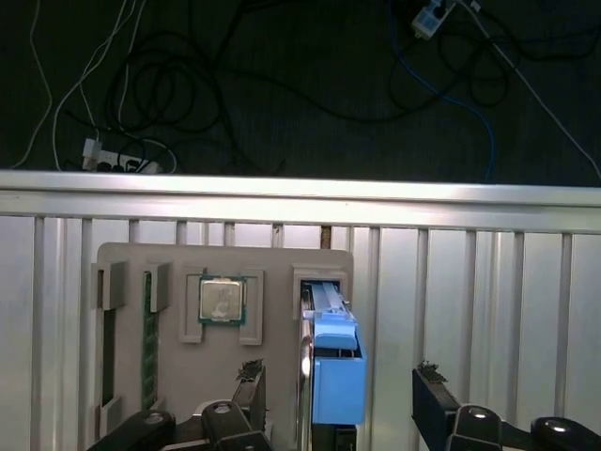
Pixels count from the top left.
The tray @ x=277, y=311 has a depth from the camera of 29.6 centimetres.
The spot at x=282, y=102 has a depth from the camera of 110.9 centimetres.
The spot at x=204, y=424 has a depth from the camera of 9.9 centimetres.
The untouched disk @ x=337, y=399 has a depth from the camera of 14.6 centimetres.
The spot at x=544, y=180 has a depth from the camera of 110.4 centimetres.
